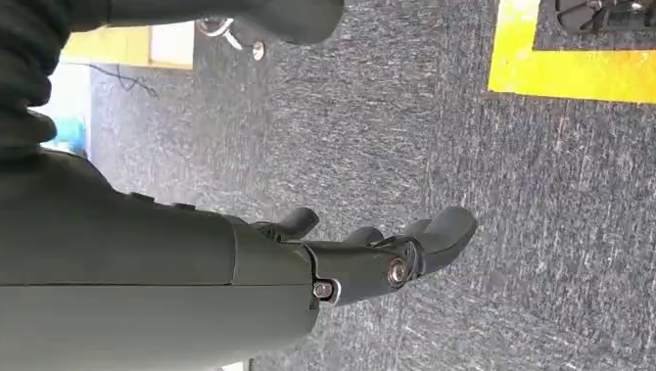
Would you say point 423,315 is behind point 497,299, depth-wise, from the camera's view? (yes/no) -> Yes
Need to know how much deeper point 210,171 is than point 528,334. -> 28 inches
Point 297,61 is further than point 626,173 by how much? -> 18 inches
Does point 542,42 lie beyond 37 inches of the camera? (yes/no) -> No
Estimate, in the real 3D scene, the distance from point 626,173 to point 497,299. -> 9 inches
